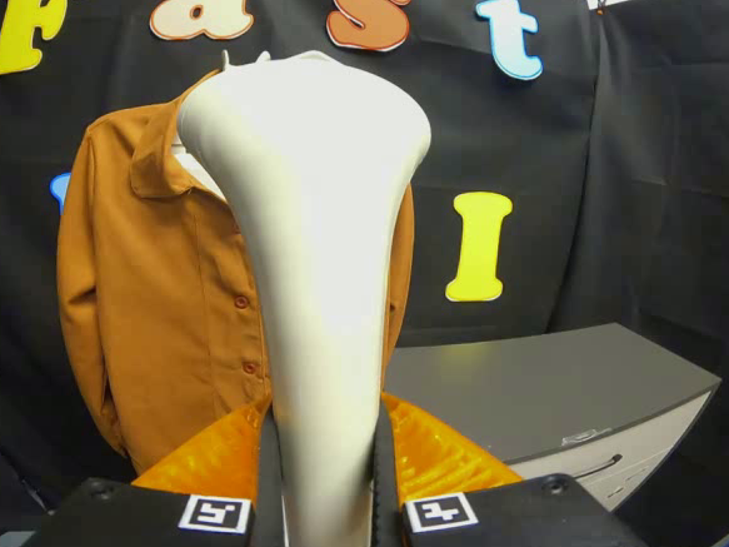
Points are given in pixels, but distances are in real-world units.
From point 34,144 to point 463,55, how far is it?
1.041 m

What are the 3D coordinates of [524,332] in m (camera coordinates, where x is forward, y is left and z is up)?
(1.135, -0.470, -0.208)

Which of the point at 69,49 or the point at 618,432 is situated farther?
the point at 69,49

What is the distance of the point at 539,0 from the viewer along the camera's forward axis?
2.786 ft

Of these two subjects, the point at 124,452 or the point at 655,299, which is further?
the point at 655,299

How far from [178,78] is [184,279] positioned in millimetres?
574

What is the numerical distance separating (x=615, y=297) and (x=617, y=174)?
1.309 ft

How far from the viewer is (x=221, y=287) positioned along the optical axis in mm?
449

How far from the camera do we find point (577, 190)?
105.0 cm

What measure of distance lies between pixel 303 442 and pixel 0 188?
986 millimetres

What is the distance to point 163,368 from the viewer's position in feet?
1.466

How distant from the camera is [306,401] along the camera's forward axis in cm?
11.3

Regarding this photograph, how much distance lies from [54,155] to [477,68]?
1.020 metres

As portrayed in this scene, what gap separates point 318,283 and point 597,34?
139.1 cm

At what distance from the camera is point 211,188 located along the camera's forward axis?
0.408 meters

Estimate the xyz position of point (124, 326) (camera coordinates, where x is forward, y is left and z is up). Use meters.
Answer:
(0.421, 0.279, -0.080)

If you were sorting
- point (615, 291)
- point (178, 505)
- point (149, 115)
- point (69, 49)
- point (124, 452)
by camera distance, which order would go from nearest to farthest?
point (178, 505) < point (149, 115) < point (124, 452) < point (69, 49) < point (615, 291)

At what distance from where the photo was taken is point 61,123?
649 mm

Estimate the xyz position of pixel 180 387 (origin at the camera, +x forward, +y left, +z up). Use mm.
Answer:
(459, 224, -170)

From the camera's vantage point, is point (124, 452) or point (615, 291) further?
point (615, 291)

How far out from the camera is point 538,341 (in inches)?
26.39

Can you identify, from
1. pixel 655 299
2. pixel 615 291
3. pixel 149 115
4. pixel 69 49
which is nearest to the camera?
pixel 149 115

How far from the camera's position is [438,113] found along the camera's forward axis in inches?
34.70
